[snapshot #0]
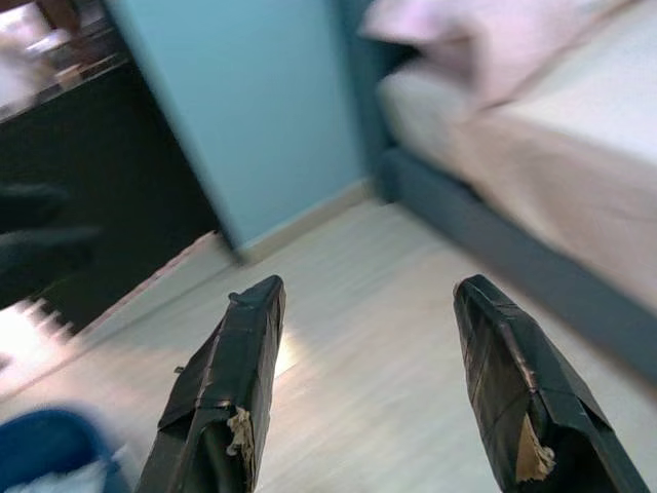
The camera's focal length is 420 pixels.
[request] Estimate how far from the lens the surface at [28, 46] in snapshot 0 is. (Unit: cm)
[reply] 113.5
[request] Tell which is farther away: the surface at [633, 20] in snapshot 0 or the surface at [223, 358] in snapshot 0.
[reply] surface at [633, 20] in snapshot 0
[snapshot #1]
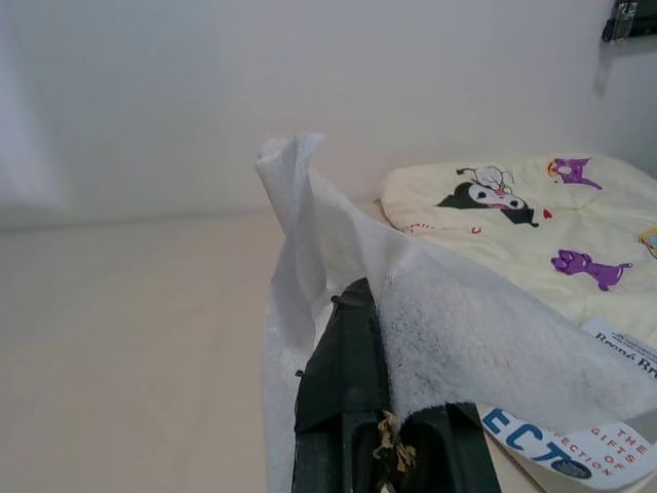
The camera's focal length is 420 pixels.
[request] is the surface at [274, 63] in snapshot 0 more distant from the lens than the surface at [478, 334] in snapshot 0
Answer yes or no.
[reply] yes
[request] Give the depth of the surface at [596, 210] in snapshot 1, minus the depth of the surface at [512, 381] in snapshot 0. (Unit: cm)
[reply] 80.9
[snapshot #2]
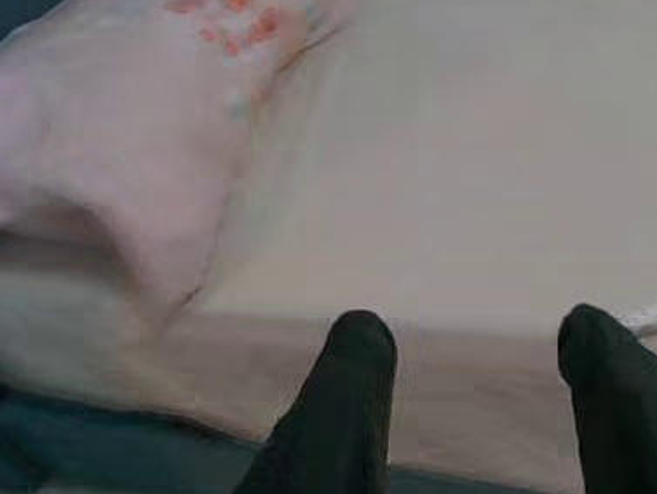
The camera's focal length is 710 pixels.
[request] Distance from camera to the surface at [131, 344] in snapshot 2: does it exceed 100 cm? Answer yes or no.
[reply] no
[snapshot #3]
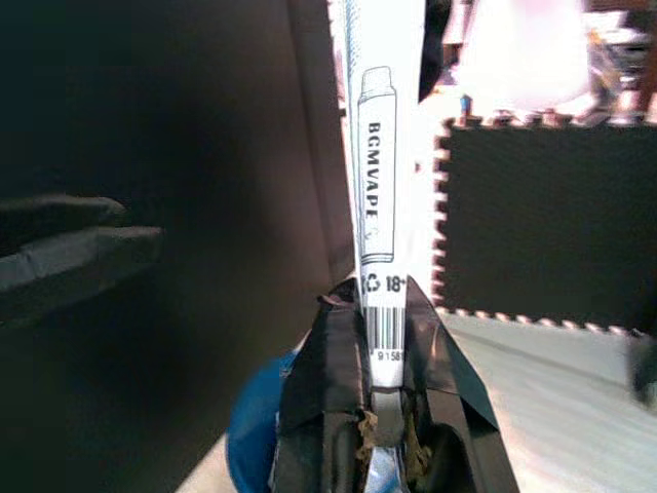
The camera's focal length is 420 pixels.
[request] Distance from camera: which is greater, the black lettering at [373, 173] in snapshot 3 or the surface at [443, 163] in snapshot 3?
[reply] surface at [443, 163] in snapshot 3
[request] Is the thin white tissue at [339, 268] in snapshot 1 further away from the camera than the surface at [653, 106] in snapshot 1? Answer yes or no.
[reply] no
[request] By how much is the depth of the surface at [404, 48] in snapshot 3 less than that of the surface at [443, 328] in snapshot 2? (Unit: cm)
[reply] 55.9
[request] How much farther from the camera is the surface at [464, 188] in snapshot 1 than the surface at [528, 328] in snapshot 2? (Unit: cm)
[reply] 35.2
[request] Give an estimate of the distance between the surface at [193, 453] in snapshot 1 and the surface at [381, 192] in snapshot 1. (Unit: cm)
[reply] 71.3
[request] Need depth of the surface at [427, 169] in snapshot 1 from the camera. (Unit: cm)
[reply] 102.5
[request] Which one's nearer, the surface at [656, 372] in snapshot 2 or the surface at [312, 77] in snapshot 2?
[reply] surface at [656, 372] in snapshot 2
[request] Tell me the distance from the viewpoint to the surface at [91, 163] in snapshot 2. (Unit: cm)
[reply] 68.8
